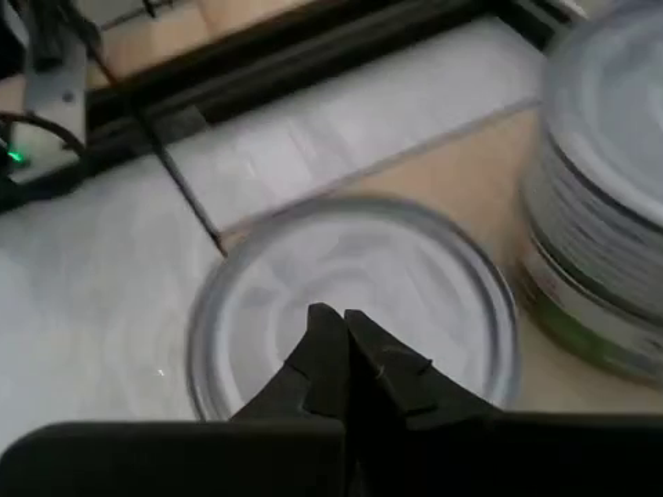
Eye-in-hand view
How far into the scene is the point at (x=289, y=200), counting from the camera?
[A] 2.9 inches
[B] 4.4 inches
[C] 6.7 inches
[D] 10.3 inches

D

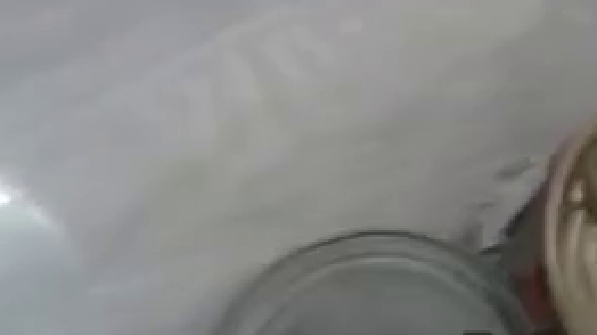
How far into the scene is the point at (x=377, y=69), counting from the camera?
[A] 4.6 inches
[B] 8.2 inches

B

